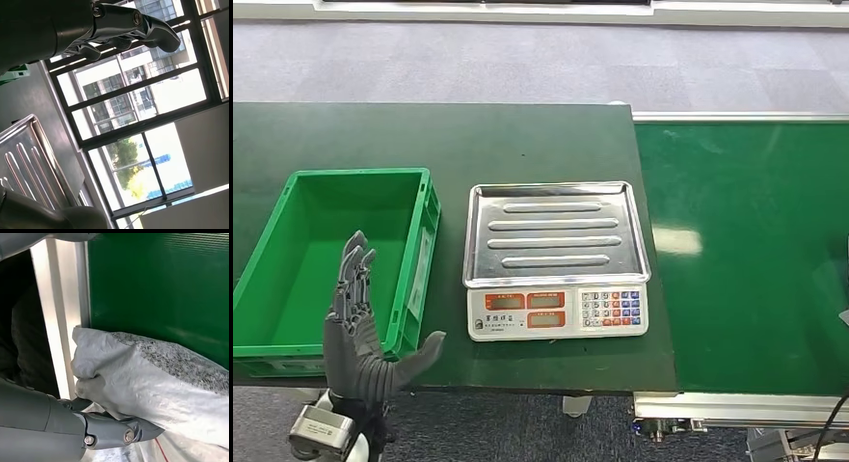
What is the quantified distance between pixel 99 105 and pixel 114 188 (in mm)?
1325

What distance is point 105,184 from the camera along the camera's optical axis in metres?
3.194

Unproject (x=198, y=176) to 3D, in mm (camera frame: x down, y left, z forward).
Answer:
(839, -1136, 2757)

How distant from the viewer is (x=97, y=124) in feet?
9.743

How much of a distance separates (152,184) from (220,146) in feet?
3.641

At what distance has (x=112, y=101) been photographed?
9.404 ft

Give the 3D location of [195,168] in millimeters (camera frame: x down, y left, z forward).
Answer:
(723, -1096, 2741)

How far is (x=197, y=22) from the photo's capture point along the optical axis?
2480mm

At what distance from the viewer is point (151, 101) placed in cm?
278.5

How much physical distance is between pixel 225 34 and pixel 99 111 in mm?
1858

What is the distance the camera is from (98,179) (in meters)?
3.184

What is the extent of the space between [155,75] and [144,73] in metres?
0.145

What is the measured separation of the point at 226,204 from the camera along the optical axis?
2.760 metres

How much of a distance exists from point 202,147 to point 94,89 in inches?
64.31

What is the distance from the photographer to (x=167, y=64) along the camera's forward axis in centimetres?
265.4

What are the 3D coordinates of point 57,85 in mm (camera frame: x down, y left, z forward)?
(-403, 794, 2912)

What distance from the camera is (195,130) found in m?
2.668

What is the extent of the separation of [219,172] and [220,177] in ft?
0.230
